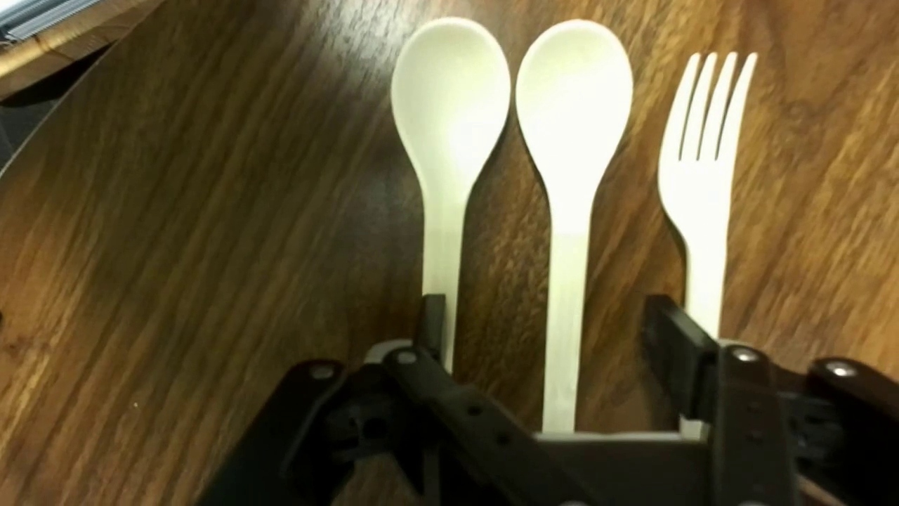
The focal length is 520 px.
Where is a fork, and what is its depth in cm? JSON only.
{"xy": [697, 157], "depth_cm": 17.2}
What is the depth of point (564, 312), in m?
0.17
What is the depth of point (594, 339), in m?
0.18
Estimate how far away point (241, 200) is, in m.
0.17
